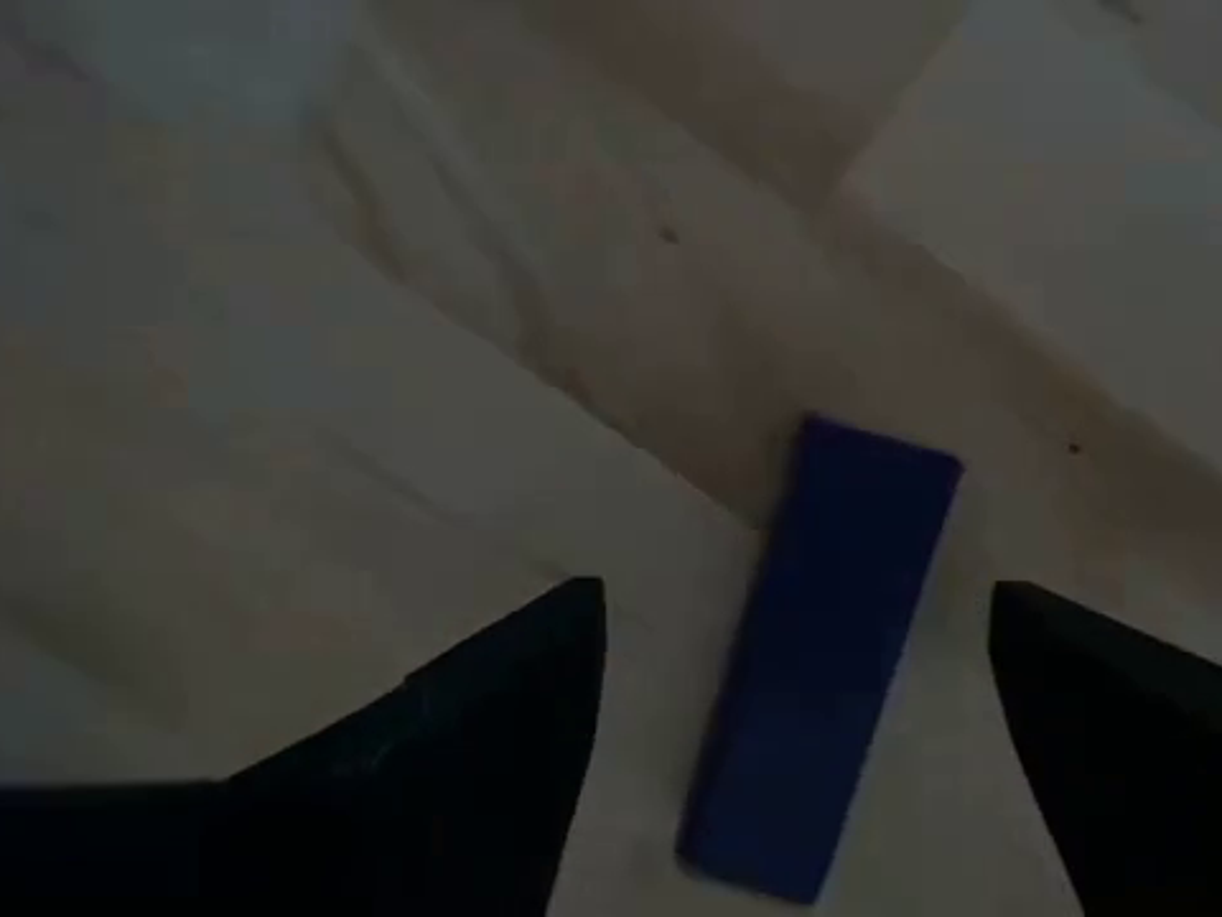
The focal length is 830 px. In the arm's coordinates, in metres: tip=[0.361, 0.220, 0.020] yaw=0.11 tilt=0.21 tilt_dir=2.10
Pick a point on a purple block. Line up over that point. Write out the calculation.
Purple block: at (823, 648)
Going straight down, the gripper lands at: (804, 550)
Error right in the image ≈ 0.003 m
Error up in the image ≈ -0.016 m
Image right, in the arm's axes = (cos(yaw), sin(yaw)) = (cos(0.11), sin(0.11)) = (0.994, 0.110)
Image up, in the arm's axes = (-sin(yaw), cos(yaw)) = (-0.110, 0.994)
Move = error right × image right + error up × image up = 0.003 × (0.994, 0.110) + (-0.016) × (-0.110, 0.994) = (0.005, -0.016) m
Goal = tip + move = (0.361, 0.220) + (0.005, -0.016) = (0.366, 0.204) m
Length of the move = √(0.005² + (-0.016)²) = 0.017 m
Lined up before the move (within 0.02 m)? 0.017 < 0.02, so yes
